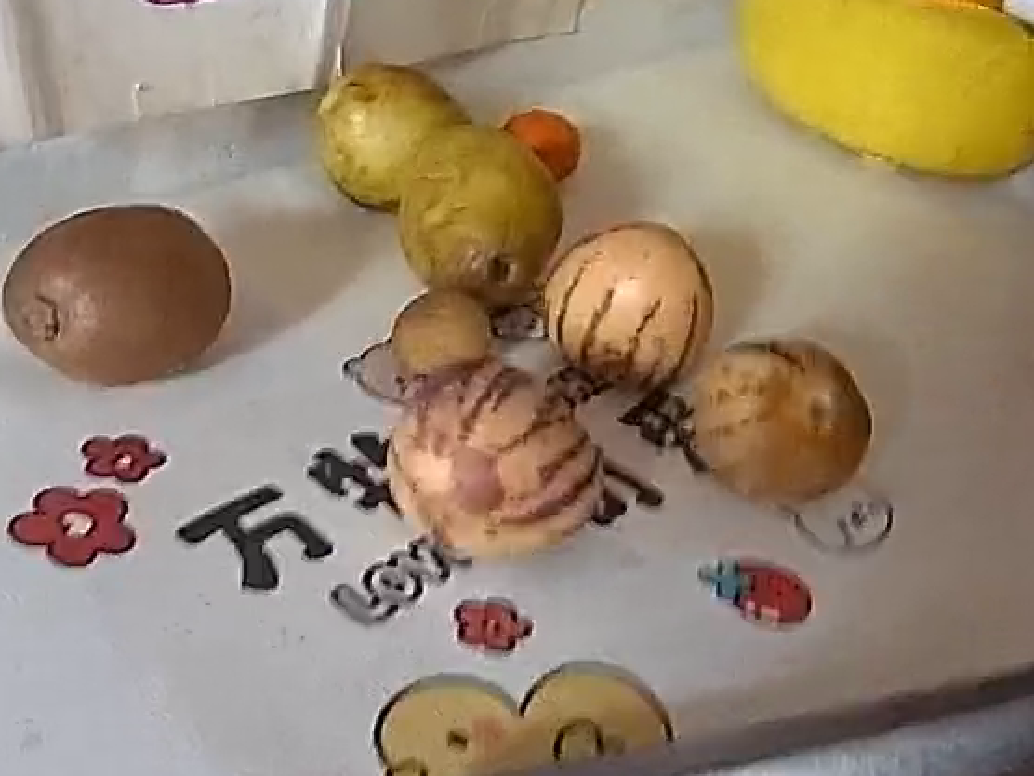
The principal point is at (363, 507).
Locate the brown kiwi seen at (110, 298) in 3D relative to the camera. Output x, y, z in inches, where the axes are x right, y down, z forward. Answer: [-2.7, -2.4, 14.2]
